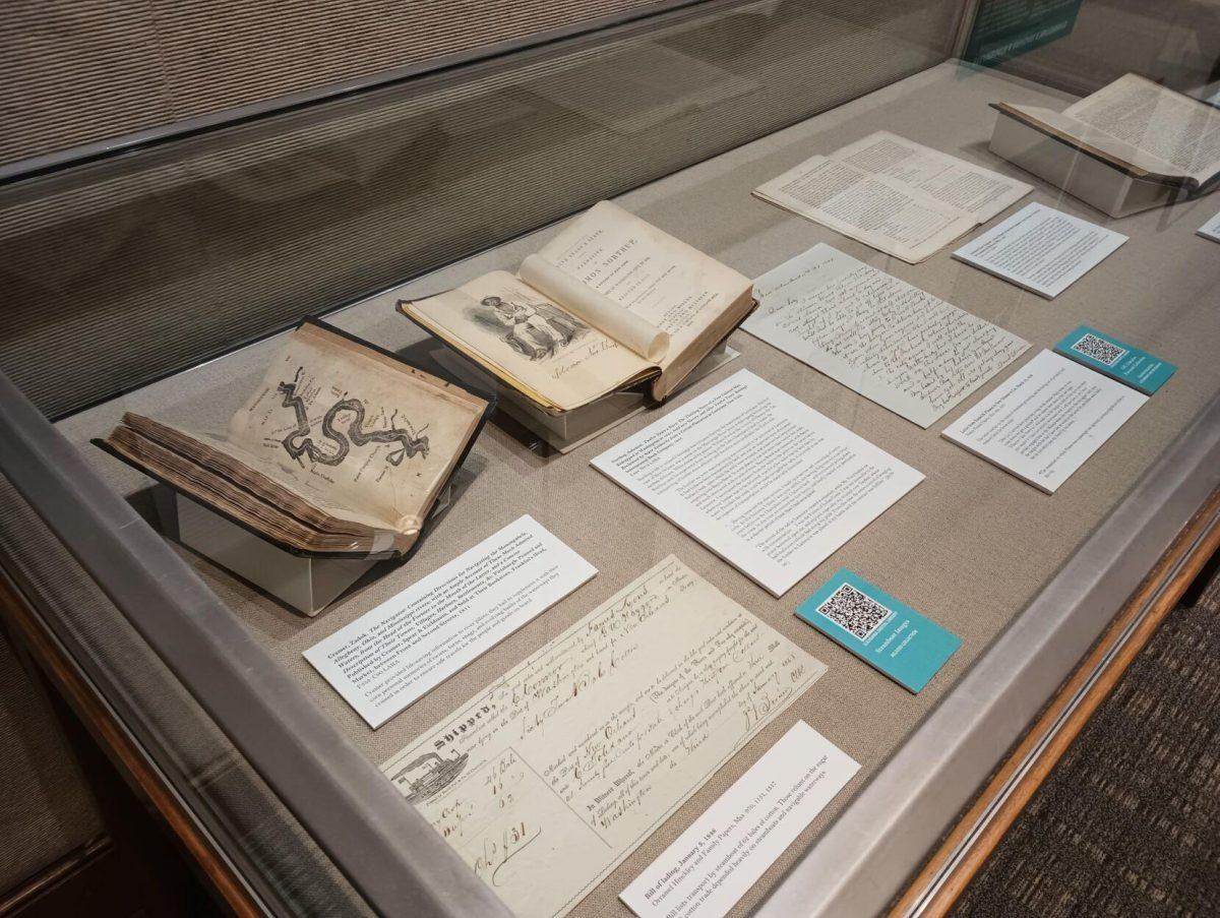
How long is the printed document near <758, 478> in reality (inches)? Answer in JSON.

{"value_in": 7.9}

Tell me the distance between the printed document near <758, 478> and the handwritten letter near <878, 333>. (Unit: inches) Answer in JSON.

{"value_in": 8.0}

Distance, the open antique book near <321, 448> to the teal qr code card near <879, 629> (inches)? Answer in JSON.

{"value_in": 13.9}

